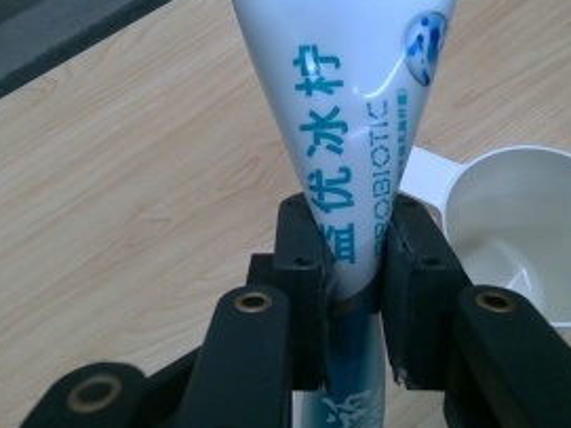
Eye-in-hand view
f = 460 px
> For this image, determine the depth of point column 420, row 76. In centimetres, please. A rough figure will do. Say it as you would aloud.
Eight centimetres
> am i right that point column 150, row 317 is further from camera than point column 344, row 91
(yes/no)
Yes
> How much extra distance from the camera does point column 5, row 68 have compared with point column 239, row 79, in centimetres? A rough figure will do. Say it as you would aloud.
Ninety centimetres
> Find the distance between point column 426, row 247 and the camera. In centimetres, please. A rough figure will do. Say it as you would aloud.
Eight centimetres
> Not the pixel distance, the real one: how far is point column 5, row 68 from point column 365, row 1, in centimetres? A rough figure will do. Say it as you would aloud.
One hundred forty-six centimetres
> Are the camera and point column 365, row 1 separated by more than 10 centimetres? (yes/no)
No
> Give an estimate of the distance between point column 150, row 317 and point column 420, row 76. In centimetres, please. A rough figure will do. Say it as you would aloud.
Twenty-five centimetres
